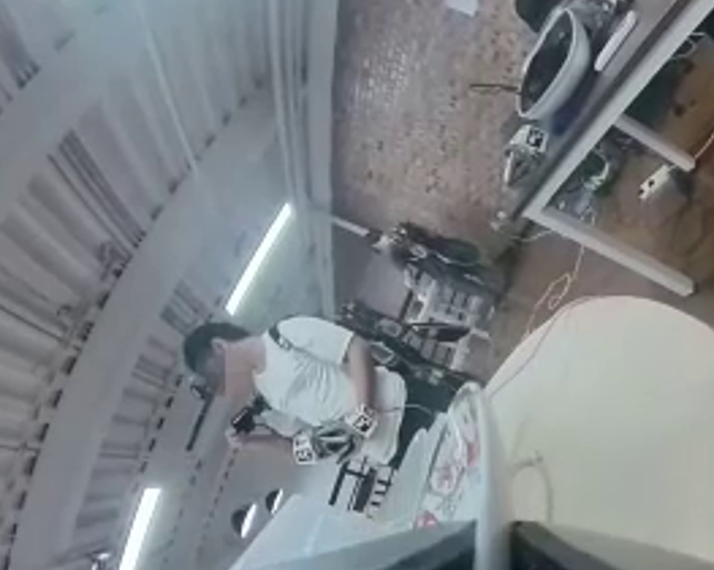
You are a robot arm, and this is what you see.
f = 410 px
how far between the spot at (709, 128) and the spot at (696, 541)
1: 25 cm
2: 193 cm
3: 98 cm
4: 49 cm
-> 2
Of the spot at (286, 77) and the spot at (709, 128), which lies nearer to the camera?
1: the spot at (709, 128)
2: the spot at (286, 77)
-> 1
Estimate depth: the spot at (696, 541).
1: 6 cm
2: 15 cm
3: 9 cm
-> 2
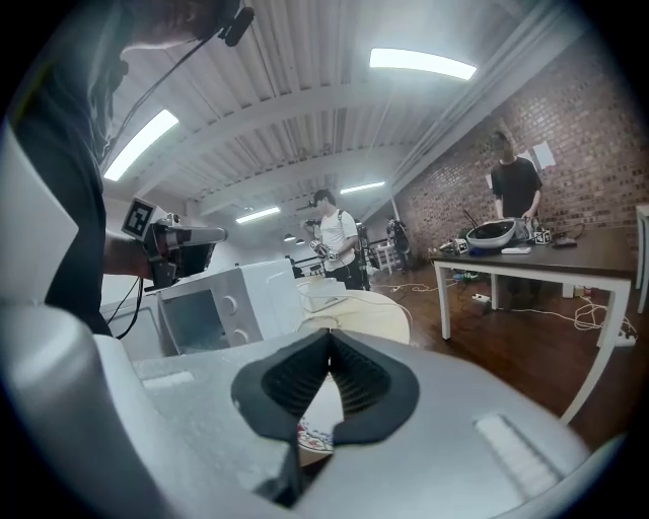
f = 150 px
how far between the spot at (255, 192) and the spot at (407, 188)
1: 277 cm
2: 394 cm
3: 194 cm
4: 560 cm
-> 2
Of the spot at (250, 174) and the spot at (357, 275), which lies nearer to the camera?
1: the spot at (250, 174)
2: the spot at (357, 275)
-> 2
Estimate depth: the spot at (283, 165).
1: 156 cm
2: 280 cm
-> 2
